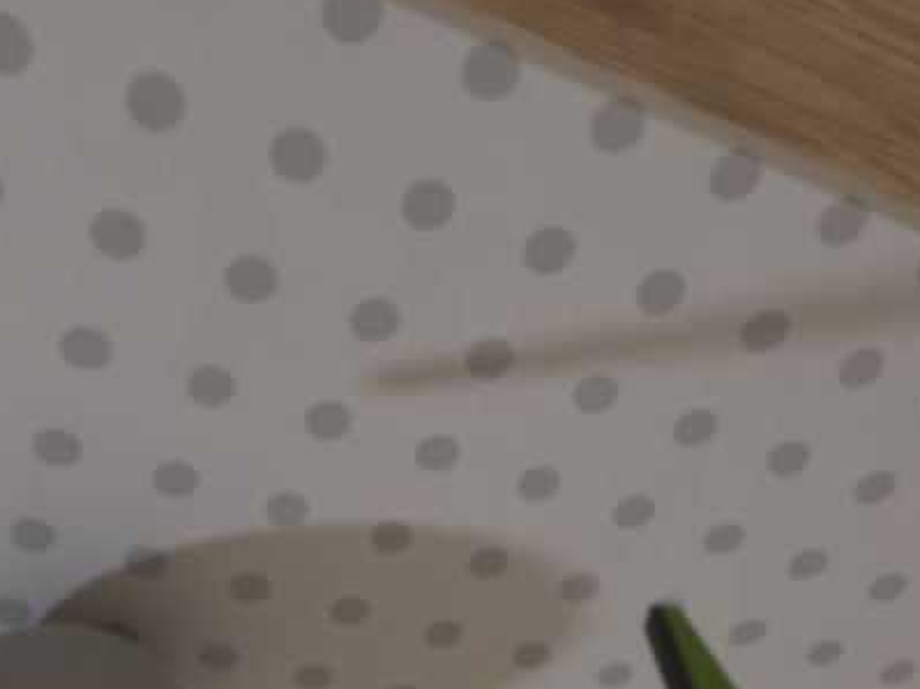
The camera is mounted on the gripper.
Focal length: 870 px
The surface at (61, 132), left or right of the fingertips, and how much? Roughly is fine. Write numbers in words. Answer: Four centimetres left
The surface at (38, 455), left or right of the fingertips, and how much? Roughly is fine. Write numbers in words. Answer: Five centimetres left
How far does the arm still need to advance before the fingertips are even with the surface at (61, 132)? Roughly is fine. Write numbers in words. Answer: Five centimetres
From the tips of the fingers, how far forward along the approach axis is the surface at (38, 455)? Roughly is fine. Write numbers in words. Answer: Five centimetres
